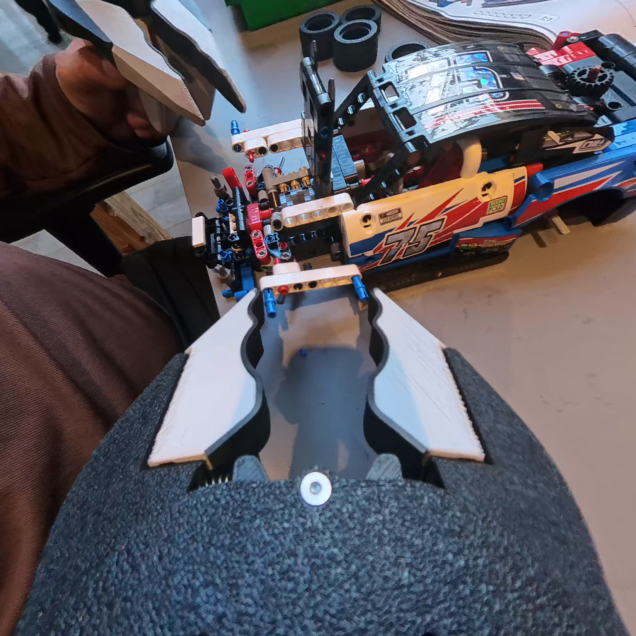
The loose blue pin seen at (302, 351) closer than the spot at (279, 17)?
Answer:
Yes.
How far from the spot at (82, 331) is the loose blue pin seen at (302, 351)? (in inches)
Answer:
It's about 6.4 inches.
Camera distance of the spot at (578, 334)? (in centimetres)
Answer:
Estimated at 14.8 centimetres.
